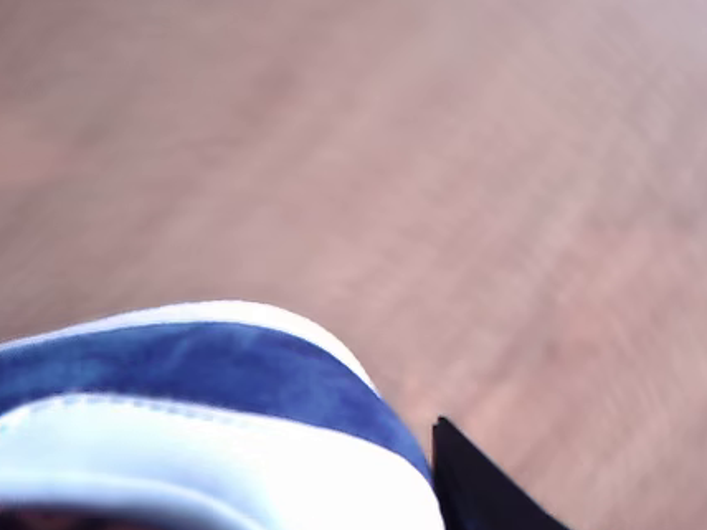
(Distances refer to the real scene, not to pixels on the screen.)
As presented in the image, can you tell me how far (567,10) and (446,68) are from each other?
0.104 ft

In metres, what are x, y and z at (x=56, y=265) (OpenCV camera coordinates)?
(-0.064, 0.000, 0.165)

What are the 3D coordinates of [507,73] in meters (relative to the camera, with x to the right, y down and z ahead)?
(0.036, -0.045, 0.175)

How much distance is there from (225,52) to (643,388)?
0.421 feet

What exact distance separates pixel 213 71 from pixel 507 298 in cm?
8.5

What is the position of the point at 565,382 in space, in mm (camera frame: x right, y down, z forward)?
(52, 29, 183)

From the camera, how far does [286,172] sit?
0.170 metres

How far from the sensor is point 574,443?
184 mm

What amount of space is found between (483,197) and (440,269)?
20 millimetres

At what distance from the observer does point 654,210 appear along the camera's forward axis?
0.182 meters

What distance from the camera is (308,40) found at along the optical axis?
0.168 meters

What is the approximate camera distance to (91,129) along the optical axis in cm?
16.4

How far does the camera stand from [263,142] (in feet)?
0.554

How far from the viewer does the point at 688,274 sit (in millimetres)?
184

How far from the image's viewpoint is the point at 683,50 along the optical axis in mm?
179

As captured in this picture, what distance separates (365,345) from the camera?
176mm

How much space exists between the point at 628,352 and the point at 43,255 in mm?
138
